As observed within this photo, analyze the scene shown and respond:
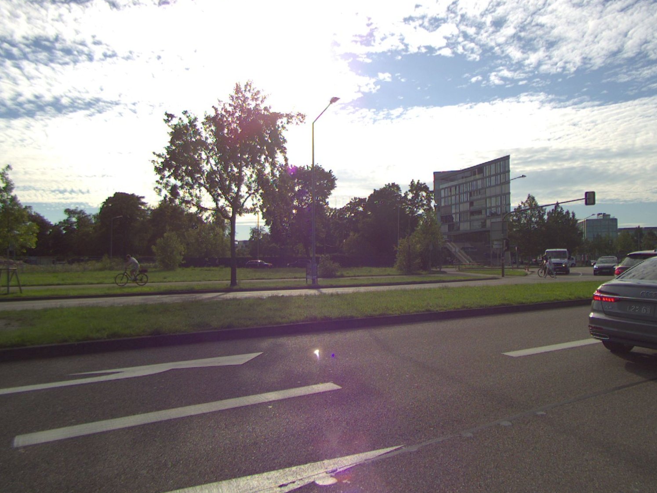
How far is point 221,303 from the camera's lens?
31.9ft

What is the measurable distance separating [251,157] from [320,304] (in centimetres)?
1512

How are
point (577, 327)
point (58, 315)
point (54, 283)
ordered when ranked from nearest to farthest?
1. point (577, 327)
2. point (58, 315)
3. point (54, 283)

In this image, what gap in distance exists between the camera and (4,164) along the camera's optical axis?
17.9 metres

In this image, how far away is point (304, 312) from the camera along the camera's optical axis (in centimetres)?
844

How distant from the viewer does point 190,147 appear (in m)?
21.9

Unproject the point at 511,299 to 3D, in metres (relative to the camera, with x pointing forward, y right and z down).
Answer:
(11.59, 4.81, 1.34)

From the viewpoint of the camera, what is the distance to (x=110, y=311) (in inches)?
323

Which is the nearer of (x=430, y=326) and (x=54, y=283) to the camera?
(x=430, y=326)

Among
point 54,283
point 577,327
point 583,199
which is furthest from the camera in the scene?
point 583,199

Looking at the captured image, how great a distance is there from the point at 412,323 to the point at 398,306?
0.81 meters

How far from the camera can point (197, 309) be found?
28.2 feet

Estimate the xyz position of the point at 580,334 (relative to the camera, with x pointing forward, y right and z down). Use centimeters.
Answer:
(609, 347, 116)

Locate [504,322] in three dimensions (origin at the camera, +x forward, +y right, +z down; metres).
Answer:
(8.89, 3.56, 1.48)

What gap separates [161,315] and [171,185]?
53.7 ft

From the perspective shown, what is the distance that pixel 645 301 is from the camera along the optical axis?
5566mm

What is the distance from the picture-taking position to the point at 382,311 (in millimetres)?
9122

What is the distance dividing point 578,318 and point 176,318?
6.37 metres

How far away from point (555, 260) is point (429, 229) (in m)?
13.0

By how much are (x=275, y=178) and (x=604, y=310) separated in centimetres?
2008

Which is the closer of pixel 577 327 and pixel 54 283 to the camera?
pixel 577 327

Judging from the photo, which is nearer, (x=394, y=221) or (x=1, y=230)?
(x=1, y=230)

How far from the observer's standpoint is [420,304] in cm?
995
